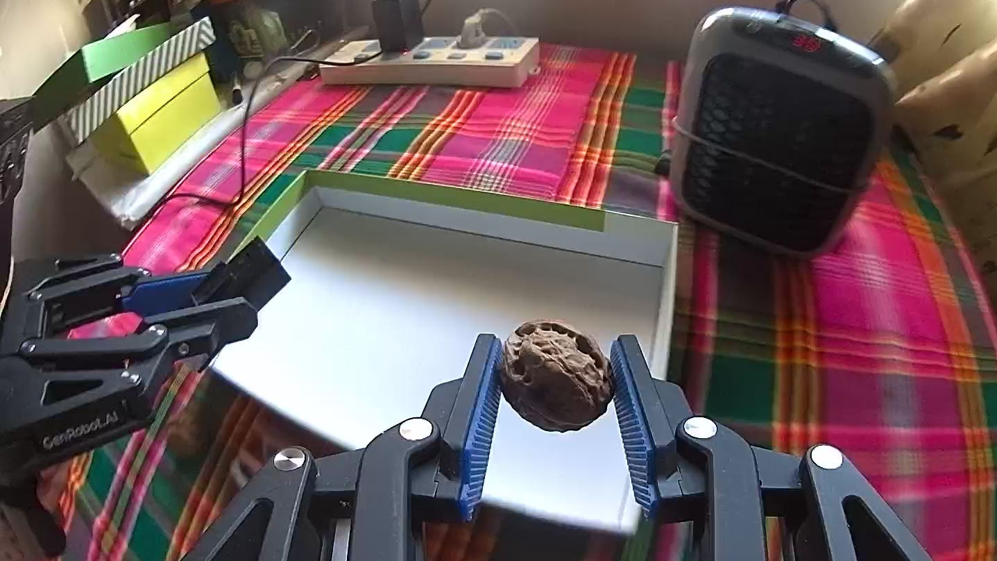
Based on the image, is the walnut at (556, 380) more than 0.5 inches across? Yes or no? Yes.
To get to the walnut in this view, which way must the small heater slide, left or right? Left.
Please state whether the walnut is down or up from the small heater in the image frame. Down.
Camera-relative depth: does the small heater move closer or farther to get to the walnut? Closer.
